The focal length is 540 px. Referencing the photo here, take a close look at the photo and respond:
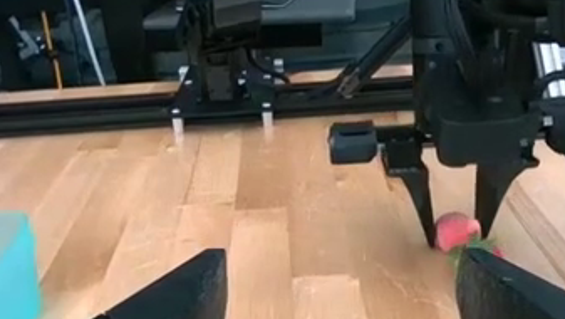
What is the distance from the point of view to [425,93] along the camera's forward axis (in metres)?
0.35

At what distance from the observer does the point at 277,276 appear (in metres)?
0.39

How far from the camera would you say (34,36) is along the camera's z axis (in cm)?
249.2

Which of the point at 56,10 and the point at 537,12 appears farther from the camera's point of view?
the point at 56,10

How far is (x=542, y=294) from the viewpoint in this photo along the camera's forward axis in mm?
81

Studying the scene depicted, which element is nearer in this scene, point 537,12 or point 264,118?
point 537,12

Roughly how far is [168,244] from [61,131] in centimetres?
31.0

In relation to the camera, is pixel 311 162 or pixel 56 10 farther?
pixel 56 10

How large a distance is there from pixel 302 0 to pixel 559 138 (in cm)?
69.0

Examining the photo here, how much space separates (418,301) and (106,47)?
0.80 m

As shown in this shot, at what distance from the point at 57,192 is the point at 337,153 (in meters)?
0.30

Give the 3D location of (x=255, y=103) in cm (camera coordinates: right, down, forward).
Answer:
(-3.2, -6.7, 65.9)

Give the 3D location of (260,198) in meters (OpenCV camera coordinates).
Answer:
(-0.020, 0.036, 0.498)

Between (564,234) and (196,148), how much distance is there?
37.3 centimetres

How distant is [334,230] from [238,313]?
0.12 m

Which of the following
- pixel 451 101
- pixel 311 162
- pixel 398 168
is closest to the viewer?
pixel 451 101

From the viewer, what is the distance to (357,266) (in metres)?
0.40

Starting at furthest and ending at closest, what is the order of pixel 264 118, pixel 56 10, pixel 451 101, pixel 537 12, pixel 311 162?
pixel 56 10 > pixel 264 118 > pixel 311 162 > pixel 451 101 > pixel 537 12

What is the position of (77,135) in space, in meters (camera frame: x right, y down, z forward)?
(-0.245, -0.029, 0.659)

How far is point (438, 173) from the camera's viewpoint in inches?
20.49

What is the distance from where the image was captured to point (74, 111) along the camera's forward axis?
0.69 meters

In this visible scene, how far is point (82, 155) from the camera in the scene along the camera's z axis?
0.61 meters

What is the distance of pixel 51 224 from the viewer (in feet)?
1.58
